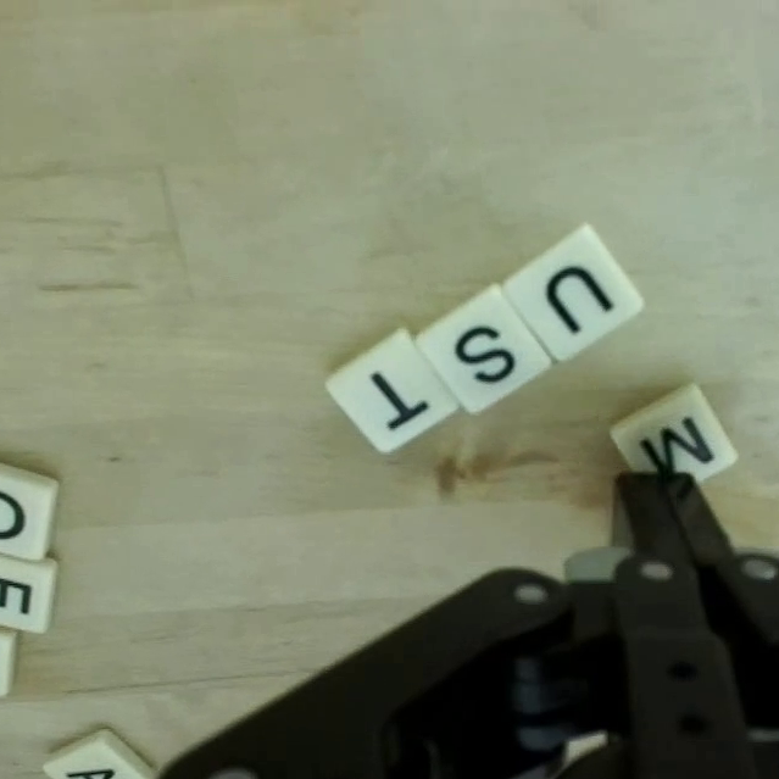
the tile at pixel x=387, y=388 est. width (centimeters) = 1.9
